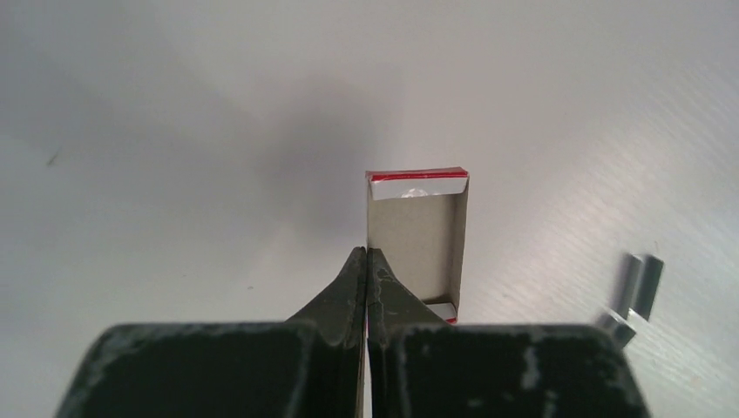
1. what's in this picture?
a dark gripper is at a small open box with red and white ends on a pale, shiny surface, with a couple of dark grey pieces off to the right.
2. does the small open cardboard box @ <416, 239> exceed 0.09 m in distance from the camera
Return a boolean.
True
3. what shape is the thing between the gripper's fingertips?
rectangular, like a shallow tray
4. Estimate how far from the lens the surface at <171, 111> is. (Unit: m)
I'd say 0.18 m.
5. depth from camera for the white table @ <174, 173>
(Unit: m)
About 0.18 m from the camera.
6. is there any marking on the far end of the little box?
yeah, it has a red strip along the top edge with a white band below it.
